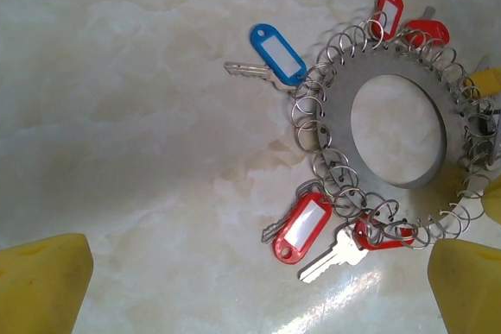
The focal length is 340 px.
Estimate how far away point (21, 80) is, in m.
0.180
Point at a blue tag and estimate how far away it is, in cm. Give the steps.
Location: (269, 44)
Edge pixels: (255, 27), (301, 82)
Size in pixels = sqrt((301 - 255)^2 + (82 - 27)^2) = 72 px
Real size: about 4.9 cm
Distance = focal length * real size / size in pixels = 340 * 4.9 / 72 = 23.1 cm
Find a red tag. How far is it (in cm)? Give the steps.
Location: (310, 215)
Edge pixels: (279, 260), (324, 195)
Size in pixels = sqrt((324 - 279)^2 + (260 - 195)^2) = 79 px
Real size: about 4.9 cm
Distance = focal length * real size / size in pixels = 340 * 4.9 / 79 = 21.1 cm
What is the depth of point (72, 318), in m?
0.088
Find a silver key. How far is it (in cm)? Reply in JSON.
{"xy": [345, 251], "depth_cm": 22.0}
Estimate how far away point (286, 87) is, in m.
0.231
